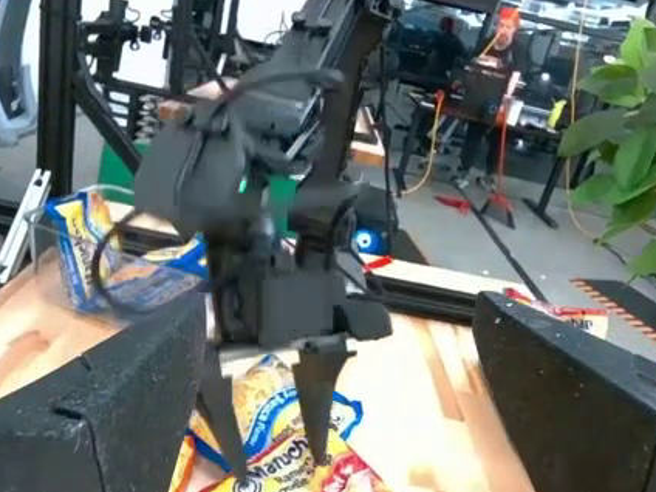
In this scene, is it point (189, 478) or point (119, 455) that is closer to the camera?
point (119, 455)

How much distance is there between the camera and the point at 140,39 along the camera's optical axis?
1.784 m

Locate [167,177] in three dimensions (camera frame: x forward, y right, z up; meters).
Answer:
(0.275, -0.089, 0.038)

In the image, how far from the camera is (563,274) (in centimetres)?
342.0

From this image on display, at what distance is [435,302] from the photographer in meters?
0.762

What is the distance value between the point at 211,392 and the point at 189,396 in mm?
228

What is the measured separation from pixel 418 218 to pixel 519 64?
56.55 inches

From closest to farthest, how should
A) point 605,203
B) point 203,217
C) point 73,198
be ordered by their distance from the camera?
point 203,217
point 605,203
point 73,198

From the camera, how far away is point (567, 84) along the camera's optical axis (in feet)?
13.129

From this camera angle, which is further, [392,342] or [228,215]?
[392,342]

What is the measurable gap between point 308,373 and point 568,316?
40.6 cm

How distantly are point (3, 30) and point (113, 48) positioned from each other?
1.961ft

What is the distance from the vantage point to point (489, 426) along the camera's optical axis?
55.5 centimetres

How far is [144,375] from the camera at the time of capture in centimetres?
7.3

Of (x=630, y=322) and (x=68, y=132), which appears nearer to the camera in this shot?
(x=68, y=132)

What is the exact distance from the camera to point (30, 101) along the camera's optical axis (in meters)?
2.159

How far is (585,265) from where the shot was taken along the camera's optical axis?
3.695 metres

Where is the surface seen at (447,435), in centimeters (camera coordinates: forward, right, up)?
(52.6, 12.2, -19.3)

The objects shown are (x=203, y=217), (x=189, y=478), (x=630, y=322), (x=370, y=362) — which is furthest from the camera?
(x=630, y=322)

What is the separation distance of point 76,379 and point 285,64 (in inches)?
13.75

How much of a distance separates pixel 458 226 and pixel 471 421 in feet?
10.725

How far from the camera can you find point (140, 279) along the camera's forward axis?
0.525 meters

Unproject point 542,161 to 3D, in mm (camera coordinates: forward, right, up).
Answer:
(4170, 1741, 688)
